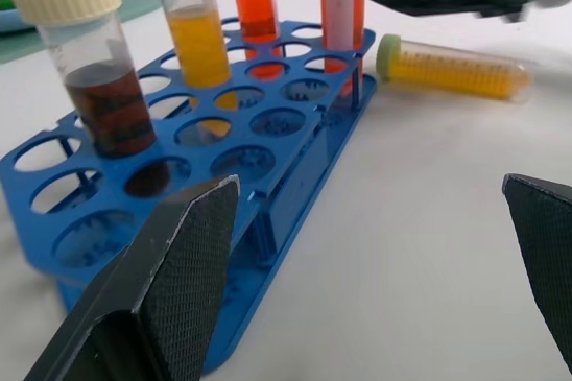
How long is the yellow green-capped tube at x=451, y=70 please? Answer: 4.4 in
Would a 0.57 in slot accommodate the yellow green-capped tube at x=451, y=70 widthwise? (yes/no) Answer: no
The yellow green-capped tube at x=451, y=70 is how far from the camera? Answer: 12.3 in
